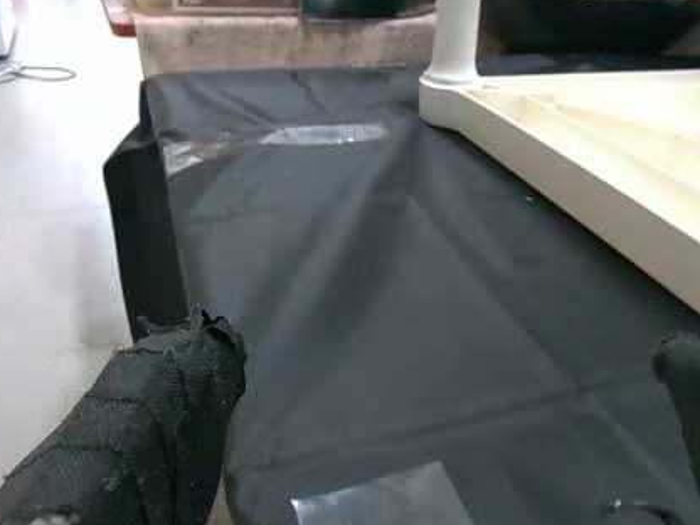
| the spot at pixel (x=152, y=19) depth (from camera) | 99.9 centimetres |
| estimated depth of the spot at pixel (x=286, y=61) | 106.8 centimetres |
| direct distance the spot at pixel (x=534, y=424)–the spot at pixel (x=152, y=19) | 90.3 centimetres |
